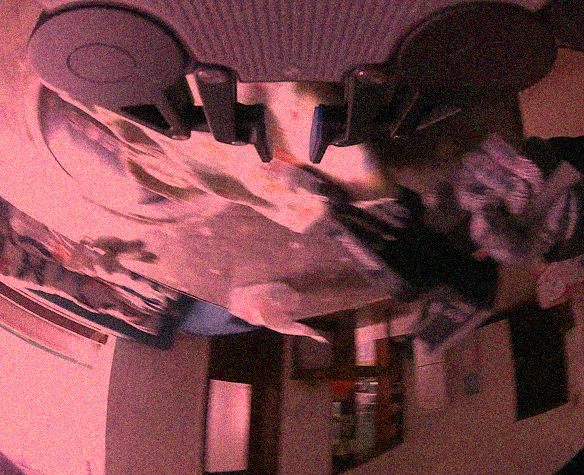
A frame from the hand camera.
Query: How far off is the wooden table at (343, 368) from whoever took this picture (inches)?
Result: ~86.7 inches
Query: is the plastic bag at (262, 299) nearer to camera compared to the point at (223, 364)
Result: yes
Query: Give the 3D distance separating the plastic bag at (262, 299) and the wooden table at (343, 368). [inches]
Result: ~84.8 inches
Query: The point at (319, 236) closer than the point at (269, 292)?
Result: yes
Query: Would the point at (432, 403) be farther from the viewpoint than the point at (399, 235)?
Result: yes
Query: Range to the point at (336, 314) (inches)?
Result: ~113.9 inches
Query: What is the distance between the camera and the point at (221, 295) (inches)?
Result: ~23.4 inches
